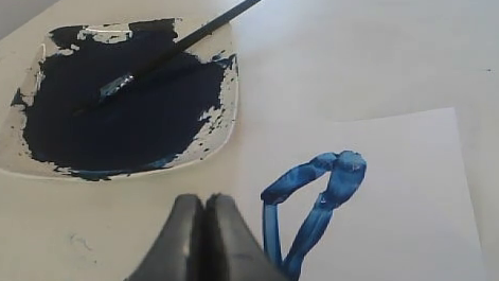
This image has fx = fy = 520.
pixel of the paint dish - <13, 155>
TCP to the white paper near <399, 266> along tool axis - 8.0 inches
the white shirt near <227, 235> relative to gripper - Not found
